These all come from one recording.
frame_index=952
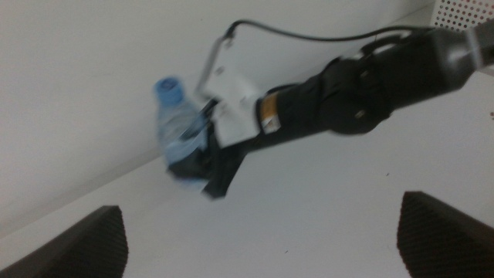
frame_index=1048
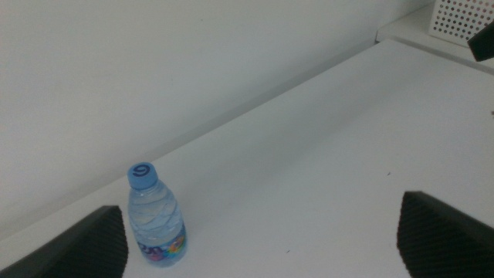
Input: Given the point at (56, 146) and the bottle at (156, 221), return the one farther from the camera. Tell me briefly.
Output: Farther: the point at (56, 146)
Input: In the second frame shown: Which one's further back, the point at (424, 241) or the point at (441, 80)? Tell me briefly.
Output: The point at (441, 80) lies farther out.
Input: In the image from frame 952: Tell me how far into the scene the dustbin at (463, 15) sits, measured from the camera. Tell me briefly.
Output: About 90 centimetres.
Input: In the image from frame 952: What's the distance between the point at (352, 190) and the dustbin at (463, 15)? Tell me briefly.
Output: Best guess: 63 centimetres.
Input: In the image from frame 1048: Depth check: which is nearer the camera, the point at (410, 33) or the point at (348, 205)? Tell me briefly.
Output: It's the point at (348, 205).
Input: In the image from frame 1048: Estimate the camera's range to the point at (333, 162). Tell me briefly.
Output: About 63 centimetres.
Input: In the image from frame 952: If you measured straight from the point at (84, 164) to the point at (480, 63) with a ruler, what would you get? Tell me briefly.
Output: I'd say 61 centimetres.
